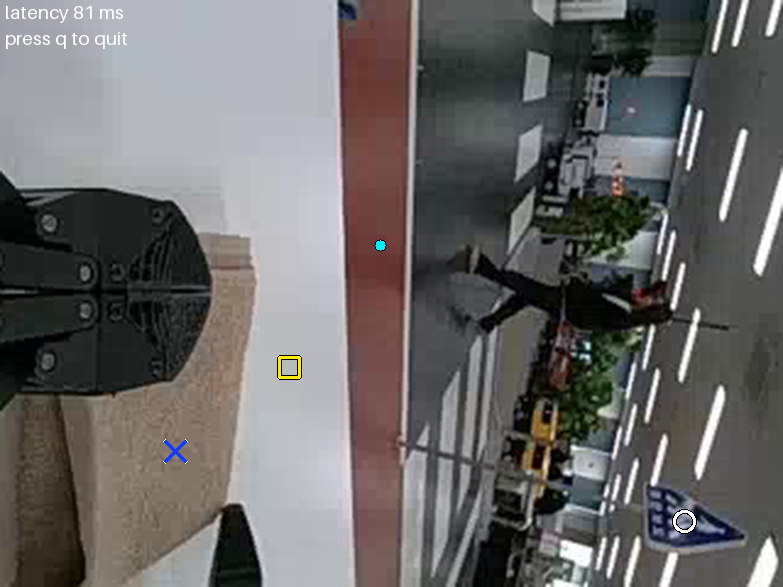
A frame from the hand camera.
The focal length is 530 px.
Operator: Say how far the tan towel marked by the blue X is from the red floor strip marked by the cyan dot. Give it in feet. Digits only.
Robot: 8
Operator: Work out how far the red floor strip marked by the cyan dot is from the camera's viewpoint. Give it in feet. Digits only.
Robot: 9
